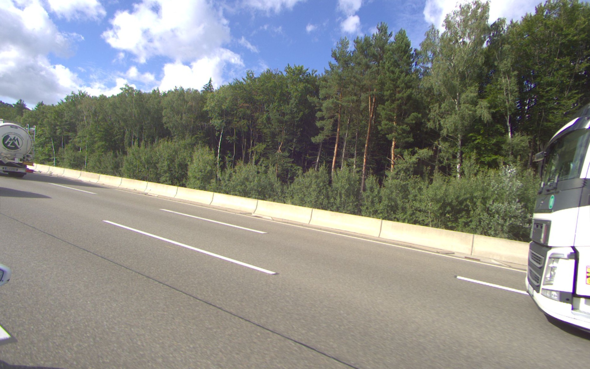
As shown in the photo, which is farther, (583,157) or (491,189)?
(491,189)

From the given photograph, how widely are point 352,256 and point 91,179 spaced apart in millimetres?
27104

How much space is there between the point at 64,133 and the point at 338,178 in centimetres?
7830

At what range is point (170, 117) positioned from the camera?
177 feet

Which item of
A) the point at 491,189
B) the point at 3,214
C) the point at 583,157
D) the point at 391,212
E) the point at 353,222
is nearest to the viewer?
the point at 583,157

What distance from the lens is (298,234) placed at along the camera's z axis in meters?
11.2

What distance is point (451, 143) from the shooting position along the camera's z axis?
3309 cm

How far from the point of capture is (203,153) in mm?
47718

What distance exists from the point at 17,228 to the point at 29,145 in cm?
1823

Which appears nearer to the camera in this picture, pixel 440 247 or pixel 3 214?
pixel 3 214

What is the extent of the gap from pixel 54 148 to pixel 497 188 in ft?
312

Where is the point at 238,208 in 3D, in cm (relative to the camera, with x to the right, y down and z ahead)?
(-333, 87, 1754)

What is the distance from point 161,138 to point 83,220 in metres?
59.5

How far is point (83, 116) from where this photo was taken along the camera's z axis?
7304 cm

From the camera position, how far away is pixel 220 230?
9.70 m

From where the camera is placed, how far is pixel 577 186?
212 inches

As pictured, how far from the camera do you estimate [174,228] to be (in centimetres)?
906

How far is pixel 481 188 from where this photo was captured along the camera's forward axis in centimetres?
2456

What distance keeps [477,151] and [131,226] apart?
107 ft

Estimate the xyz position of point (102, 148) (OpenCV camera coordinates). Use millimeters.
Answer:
(-38926, -8565, 60852)

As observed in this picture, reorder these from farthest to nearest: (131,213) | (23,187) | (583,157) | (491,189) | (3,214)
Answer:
(491,189), (23,187), (131,213), (3,214), (583,157)

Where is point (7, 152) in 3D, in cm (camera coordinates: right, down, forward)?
(-1817, -247, 1909)
